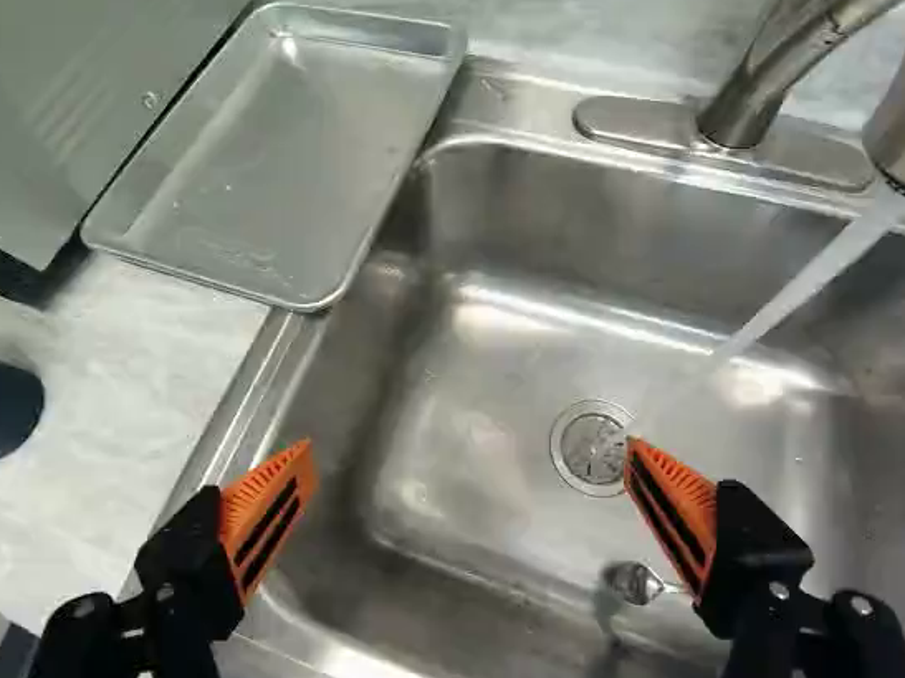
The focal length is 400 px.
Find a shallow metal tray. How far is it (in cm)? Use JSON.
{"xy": [278, 152], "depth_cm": 36.1}
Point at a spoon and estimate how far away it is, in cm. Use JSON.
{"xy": [634, 584], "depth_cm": 42.0}
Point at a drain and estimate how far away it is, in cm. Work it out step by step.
Position in the image: (593, 448)
Opposite edges: (583, 492), (593, 400)
Span in pixels = sqrt((593 - 583)^2 + (492 - 400)^2) = 93 px
Real span ≈ 11.0 cm
Distance from the camera = focal length * real span / span in pixels = 400 * 11.0 / 93 = 47.3 cm
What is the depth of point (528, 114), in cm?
37.2
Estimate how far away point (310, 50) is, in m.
0.41
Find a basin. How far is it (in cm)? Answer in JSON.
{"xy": [495, 442], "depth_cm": 47.8}
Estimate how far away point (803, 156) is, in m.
0.34
